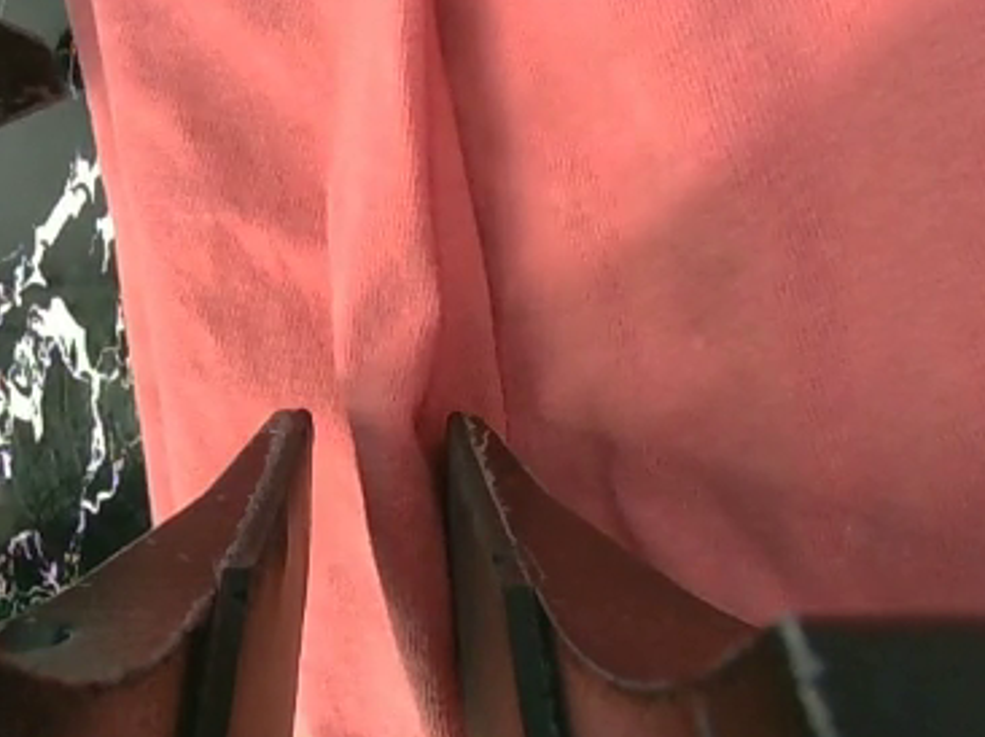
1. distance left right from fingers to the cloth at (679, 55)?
I'd say 3.6 centimeters right.
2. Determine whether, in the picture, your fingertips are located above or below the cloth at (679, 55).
The fingertips appear below the cloth at (679, 55) in the picture.
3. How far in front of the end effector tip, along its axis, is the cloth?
1.9 centimeters along the approach axis.
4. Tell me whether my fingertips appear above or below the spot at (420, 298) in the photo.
The fingertips appear below the spot at (420, 298) in the photo.
